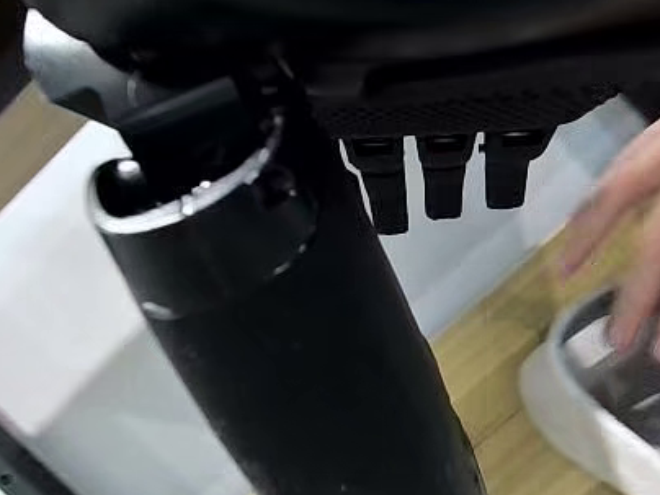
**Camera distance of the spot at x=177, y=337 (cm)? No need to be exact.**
That's 6 cm.

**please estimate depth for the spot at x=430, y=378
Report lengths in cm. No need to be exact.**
It's roughly 8 cm from the lens.

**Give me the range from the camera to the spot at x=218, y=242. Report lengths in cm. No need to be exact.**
It's 6 cm away.

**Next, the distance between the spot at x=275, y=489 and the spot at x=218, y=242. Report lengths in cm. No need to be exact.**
Best guess: 4 cm.

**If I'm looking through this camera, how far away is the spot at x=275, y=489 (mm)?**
Looks like 72 mm.

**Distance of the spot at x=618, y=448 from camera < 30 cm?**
yes

